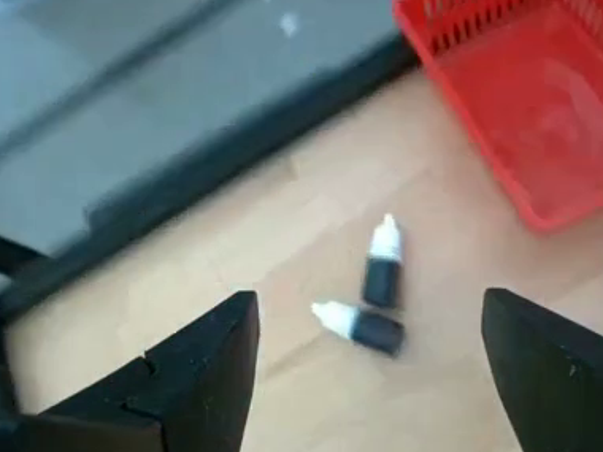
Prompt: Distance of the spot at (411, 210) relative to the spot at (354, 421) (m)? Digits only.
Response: 0.116

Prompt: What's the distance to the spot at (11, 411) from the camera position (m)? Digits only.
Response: 0.312

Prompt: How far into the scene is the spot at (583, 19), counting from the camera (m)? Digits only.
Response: 0.286

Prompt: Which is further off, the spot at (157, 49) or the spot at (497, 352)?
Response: spot at (157, 49)

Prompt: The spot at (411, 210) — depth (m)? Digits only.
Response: 0.287

